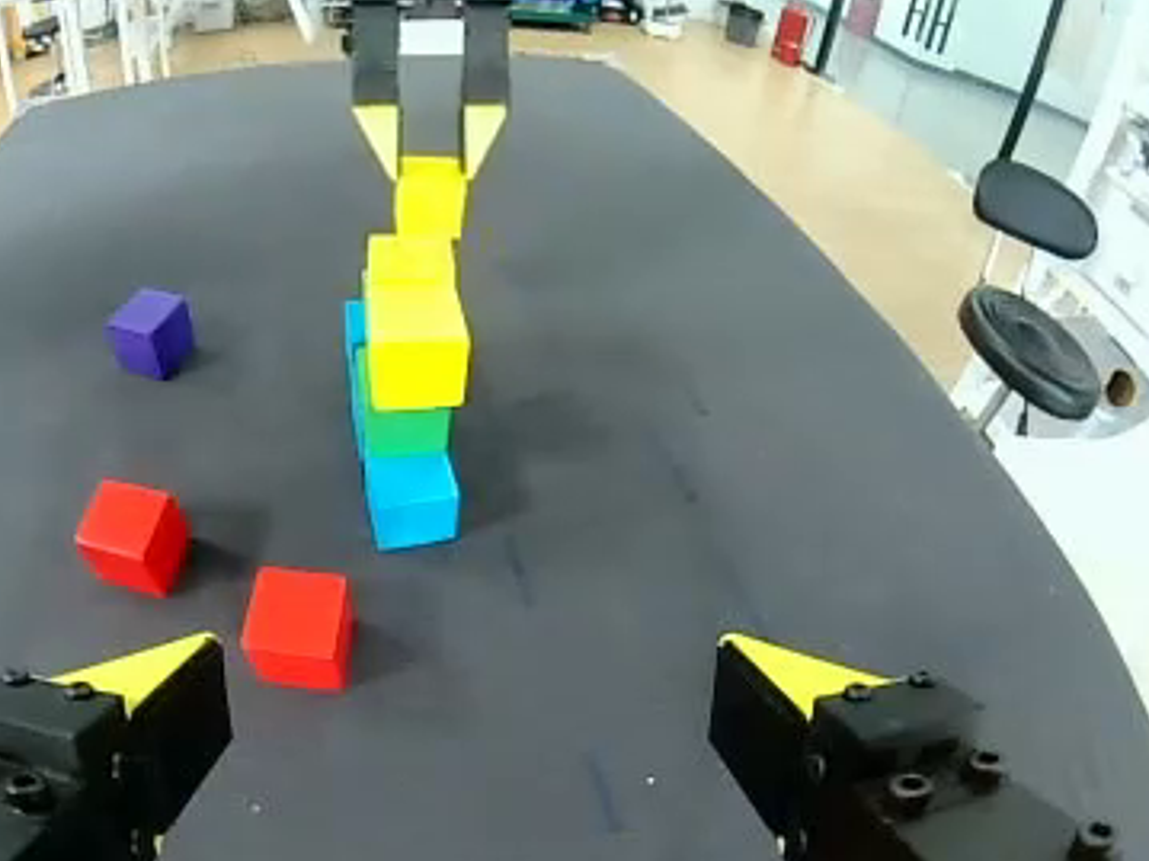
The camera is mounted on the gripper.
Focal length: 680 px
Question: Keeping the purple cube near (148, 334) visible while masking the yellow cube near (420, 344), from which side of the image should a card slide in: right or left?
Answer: right

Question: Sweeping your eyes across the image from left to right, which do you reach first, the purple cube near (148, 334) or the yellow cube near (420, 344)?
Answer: the purple cube

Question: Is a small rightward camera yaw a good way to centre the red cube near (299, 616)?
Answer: no

